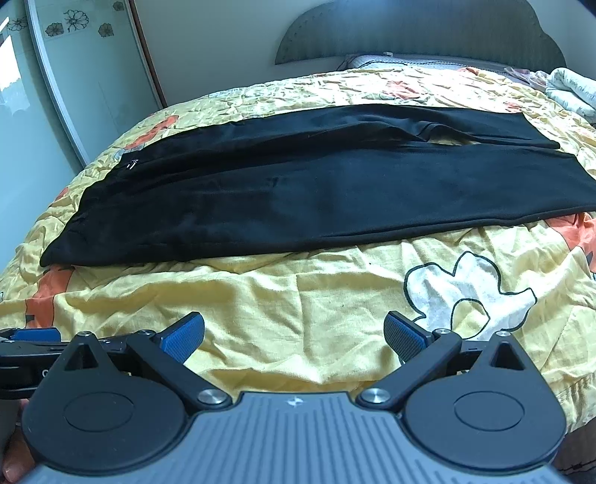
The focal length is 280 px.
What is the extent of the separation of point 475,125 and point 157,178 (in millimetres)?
444

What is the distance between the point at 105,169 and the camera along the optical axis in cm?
41.1

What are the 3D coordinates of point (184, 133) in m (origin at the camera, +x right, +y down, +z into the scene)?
(-0.193, -0.202, 0.428)

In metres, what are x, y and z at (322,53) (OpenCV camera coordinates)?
(0.150, -1.112, 1.285)

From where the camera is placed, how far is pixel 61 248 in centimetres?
27.1

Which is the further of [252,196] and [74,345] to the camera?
[252,196]

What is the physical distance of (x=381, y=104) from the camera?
0.355 m

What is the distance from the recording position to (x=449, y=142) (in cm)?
29.4

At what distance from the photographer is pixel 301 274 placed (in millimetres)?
205

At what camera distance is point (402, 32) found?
1122mm

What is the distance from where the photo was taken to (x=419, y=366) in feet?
0.218

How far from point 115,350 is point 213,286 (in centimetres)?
13.0

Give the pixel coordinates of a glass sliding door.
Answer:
(75, 82)

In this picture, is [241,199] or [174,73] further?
[174,73]

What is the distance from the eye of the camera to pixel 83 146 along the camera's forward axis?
2.826 ft

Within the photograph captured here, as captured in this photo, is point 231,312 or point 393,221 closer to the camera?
point 231,312

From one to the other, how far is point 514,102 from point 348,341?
0.574 m

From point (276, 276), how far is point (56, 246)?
318 mm

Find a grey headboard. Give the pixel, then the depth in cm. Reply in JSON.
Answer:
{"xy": [417, 33], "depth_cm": 111.1}

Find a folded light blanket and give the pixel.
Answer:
(574, 93)
